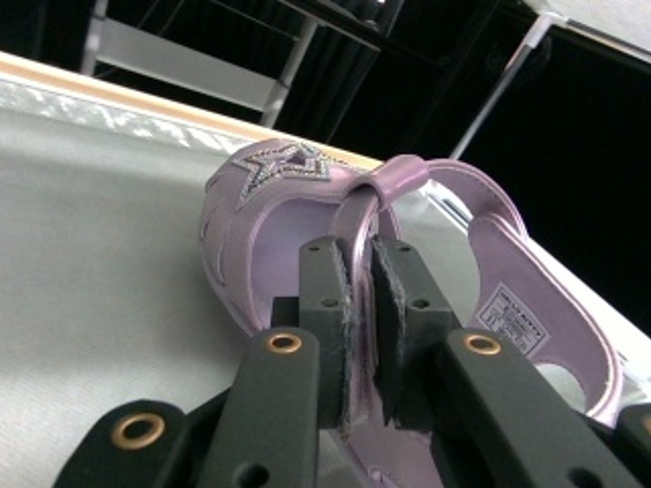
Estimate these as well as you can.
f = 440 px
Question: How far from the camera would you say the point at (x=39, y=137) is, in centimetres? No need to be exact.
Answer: 22

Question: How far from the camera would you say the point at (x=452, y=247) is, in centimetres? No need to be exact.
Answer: 38

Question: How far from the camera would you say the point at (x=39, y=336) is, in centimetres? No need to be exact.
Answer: 14

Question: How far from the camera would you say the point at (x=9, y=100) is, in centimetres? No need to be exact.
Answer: 23

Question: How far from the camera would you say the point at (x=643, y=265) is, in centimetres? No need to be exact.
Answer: 104

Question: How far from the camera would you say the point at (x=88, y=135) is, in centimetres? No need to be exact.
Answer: 25

